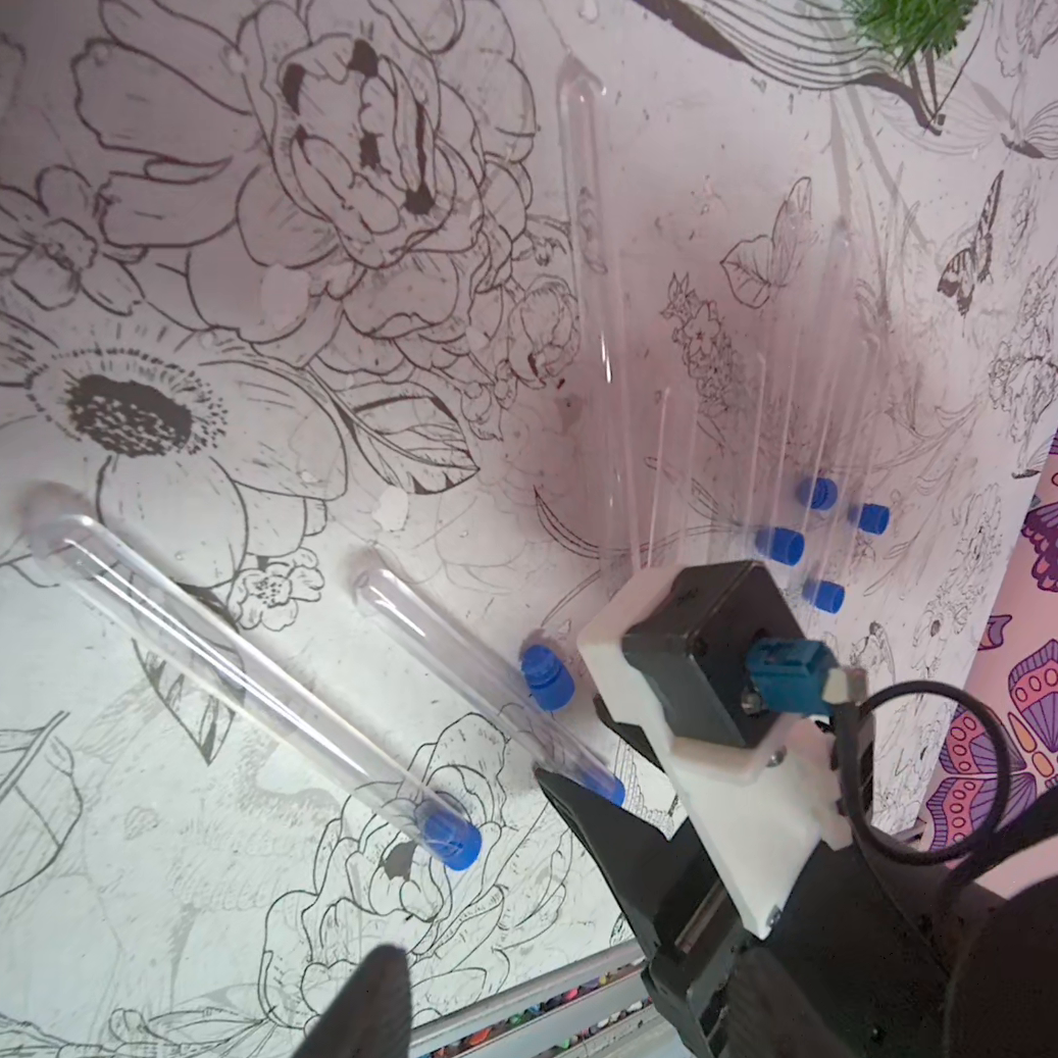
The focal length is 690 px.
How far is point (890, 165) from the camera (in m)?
0.330
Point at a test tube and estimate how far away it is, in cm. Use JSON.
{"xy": [115, 580], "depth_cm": 15.3}
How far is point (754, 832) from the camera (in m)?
0.188
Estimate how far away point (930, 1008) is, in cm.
17.1
